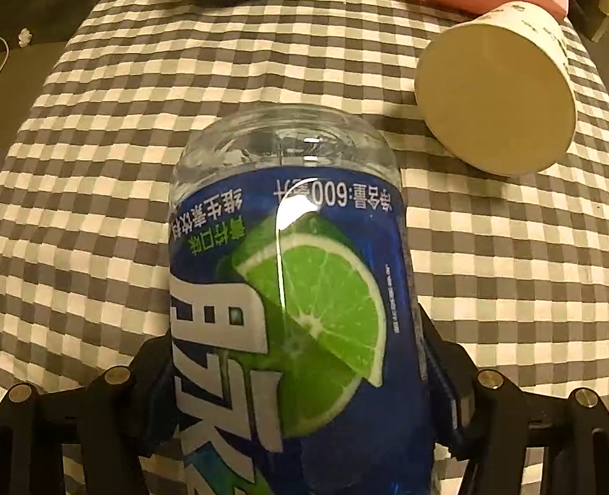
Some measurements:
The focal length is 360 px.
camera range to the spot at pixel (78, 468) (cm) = 10.9
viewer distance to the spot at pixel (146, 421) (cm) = 7.1
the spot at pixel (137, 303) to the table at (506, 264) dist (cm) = 15.7
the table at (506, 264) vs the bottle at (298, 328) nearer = bottle
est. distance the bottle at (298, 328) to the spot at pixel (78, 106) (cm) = 18.4
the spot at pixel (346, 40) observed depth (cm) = 17.7
